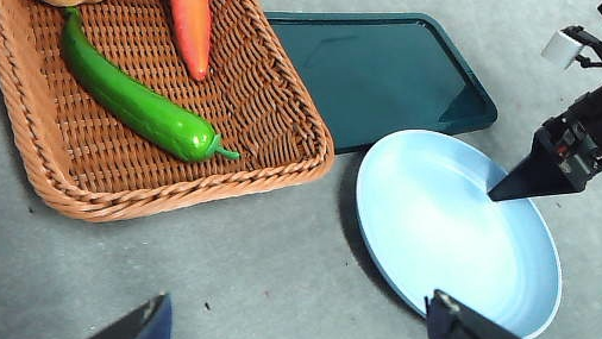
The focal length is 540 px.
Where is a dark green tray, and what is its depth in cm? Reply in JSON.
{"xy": [388, 69], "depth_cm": 54.4}
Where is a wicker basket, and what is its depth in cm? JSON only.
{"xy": [289, 114], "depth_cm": 39.7}
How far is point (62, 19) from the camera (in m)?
0.41
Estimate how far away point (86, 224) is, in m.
0.33
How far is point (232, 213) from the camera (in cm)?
38.1
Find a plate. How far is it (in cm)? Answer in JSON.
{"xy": [459, 230], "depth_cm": 46.3}
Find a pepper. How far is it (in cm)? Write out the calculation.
Location: (132, 92)
Edges: (63, 35), (207, 159)
Size in pixels = √((207 − 63)² + (159 − 35)²) = 190 px
Real size ≈ 13.8 cm
Depth = focal length × real size / size in pixels = 540 × 13.8 / 190 = 39.2 cm
